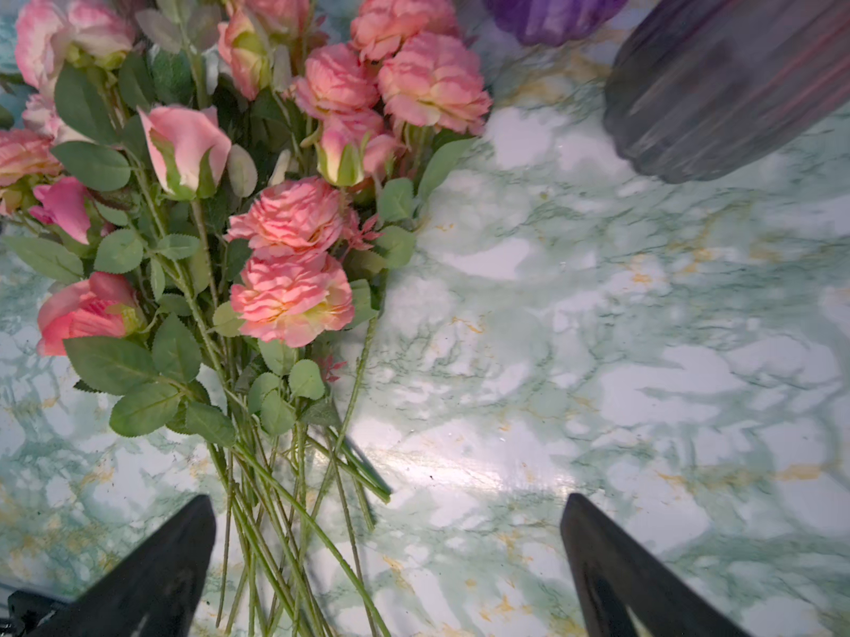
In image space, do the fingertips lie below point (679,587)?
No.
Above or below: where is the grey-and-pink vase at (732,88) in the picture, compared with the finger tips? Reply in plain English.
The grey-and-pink vase at (732,88) appears above the finger tips in the picture.
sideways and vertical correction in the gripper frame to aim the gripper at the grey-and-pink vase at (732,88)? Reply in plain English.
The alignment correction needed for the grey-and-pink vase at (732,88) in the gripper frame is 160 mm right and 101 mm up.
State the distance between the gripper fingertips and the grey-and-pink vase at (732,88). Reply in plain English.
The straight-line distance between the gripper tips and the grey-and-pink vase at (732,88) is 227 mm.
